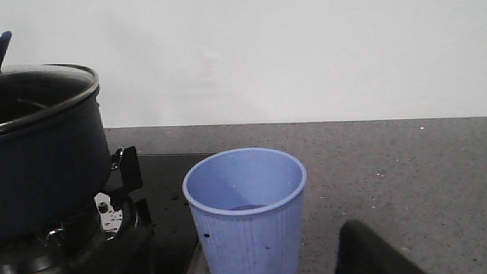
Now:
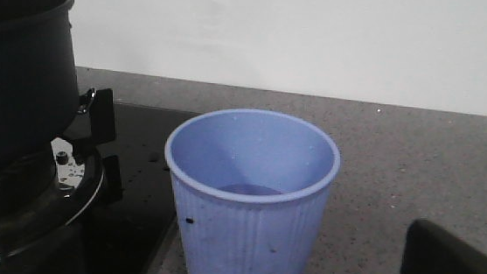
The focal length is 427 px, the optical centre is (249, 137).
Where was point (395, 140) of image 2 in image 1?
[375, 151]
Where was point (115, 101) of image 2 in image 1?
[138, 154]
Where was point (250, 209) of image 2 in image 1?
[246, 219]
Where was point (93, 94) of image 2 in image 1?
[121, 153]
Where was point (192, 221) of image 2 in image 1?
[209, 235]
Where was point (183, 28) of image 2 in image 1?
[184, 83]
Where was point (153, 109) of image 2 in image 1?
[169, 156]
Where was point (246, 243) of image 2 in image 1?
[247, 245]
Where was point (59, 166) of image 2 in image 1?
[101, 214]
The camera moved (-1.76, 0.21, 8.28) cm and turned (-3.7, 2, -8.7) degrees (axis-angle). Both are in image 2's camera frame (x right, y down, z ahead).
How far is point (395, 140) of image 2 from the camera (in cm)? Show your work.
In image 1: (375, 151)
Lens distortion: small
Without the rotation = (375, 151) rotated by (3.7, -2, 8.7) degrees = (357, 141)
Disparity in x = 357 - 395 = -38 px
Pixels from centre = 357 - 249 = 108 px
Depth = (focal length * move right - pixels from centre * move ahead) / disparity = (427 * (-1.76) - 108 * 8.28) / (-38) = (-751.52 - 894.24) / (-38) = -1645.76 / (-38) = 43.3 cm
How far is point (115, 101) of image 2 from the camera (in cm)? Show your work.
In image 1: (138, 154)
Lens distortion: small
Without the rotation = (138, 154) rotated by (3.7, -2, 8.7) degrees = (123, 108)
Disparity in x = 123 - 115 = 8 px, too small to triangulate
Depth: about 48.1 cm
